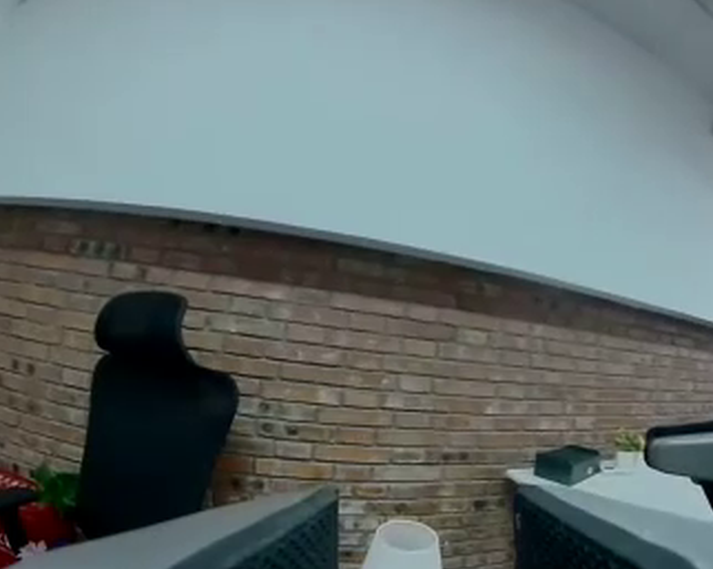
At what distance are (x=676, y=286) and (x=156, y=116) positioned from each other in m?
2.106

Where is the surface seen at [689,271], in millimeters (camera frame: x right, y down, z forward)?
(1540, -108, 1106)

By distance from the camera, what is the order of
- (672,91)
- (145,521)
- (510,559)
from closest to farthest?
(145,521), (510,559), (672,91)

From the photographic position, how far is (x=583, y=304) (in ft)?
3.812

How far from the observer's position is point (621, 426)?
107.4 cm

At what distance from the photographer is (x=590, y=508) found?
56mm

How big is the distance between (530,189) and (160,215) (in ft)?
3.928

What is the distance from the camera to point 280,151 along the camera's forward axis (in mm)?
993

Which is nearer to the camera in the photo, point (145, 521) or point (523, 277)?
point (145, 521)

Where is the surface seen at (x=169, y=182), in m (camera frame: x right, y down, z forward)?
(-0.546, -0.297, 0.947)

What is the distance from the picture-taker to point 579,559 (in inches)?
1.87

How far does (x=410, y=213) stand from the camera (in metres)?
0.997

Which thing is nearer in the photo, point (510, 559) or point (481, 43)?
point (510, 559)

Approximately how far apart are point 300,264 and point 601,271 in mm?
1078

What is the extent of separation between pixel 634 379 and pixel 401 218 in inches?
49.08

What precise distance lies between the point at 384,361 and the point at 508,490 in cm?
66.8

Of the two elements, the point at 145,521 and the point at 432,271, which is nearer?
the point at 145,521

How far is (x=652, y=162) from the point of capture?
1.195m

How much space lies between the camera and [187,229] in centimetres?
107.6

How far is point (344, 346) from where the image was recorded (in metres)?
1.046

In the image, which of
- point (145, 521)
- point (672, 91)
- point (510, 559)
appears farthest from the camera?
point (672, 91)

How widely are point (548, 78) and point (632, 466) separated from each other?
5.415 feet

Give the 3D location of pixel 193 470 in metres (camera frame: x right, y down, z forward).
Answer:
(-0.414, 0.437, 0.737)
